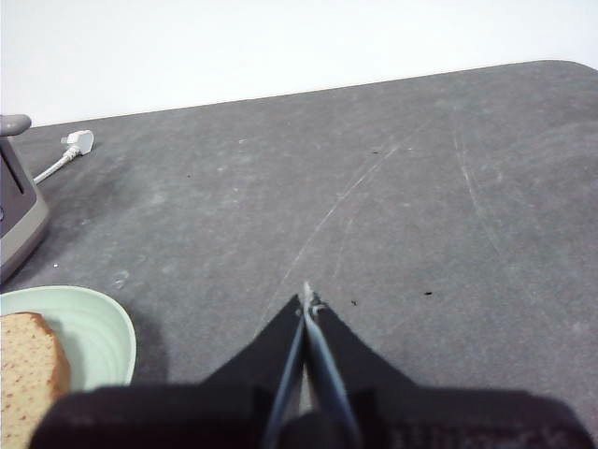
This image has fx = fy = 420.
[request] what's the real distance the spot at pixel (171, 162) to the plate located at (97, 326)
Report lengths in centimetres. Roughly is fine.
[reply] 30 cm
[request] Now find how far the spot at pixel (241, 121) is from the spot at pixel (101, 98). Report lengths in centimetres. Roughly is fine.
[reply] 29 cm
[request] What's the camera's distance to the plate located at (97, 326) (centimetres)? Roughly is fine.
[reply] 30 cm
